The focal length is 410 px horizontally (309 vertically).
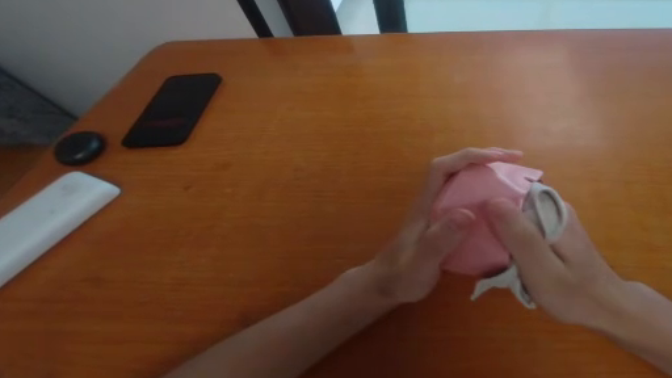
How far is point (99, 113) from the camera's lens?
63.9cm

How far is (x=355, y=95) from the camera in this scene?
534mm

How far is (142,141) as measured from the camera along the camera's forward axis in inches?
23.14

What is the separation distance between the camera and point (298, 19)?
0.716 meters

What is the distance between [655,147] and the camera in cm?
38.1

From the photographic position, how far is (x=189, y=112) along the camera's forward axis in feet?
1.957

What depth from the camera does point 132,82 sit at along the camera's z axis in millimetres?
673

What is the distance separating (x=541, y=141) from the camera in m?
0.424

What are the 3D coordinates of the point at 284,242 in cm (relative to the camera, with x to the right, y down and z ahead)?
(-4.6, 6.5, 45.4)

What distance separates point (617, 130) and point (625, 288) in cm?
25.8

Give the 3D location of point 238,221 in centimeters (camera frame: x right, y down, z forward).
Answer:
(-9.5, 4.0, 48.4)

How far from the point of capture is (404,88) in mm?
518

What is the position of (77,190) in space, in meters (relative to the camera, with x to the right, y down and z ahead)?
(-0.269, -0.008, 0.528)
